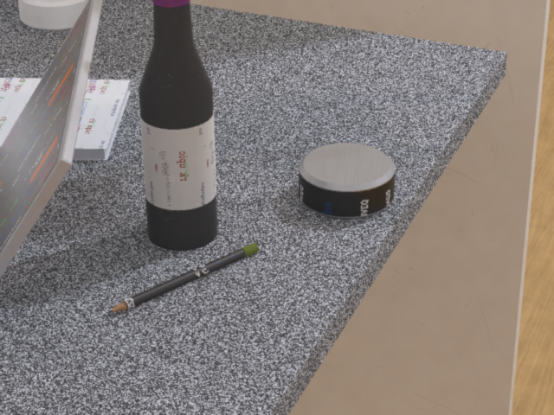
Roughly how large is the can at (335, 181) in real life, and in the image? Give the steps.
Actual span ≈ 8.3 cm
Edge pixels: (299, 181), (394, 181)
Span in the image = 394 - 299 = 95 px
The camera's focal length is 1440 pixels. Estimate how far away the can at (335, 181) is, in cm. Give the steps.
Distance from the camera = focal length × actual span / span in the image = 1440 × 8.3 / 95 = 125.8 cm
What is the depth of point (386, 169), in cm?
126.3
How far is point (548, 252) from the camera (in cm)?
282.9
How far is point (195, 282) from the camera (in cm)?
117.4
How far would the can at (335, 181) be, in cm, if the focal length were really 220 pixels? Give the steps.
Distance from the camera = focal length × actual span / span in the image = 220 × 8.3 / 95 = 19.2 cm
